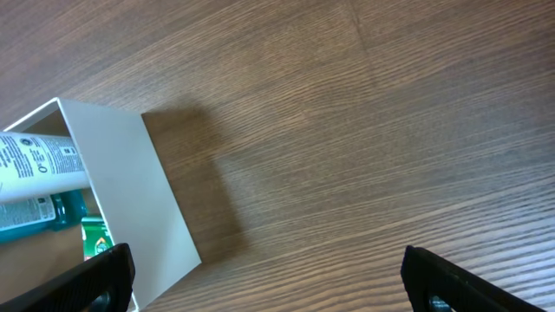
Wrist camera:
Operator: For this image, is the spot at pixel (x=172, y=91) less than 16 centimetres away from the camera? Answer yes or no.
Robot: No.
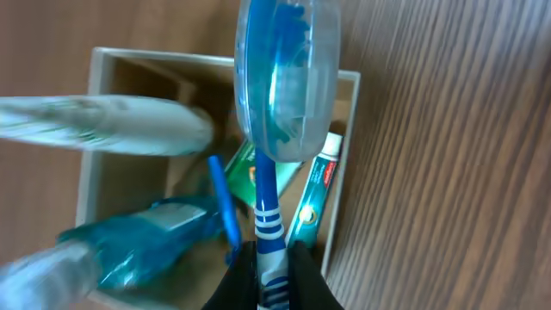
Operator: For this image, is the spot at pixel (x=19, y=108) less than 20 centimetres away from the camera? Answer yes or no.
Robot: Yes.
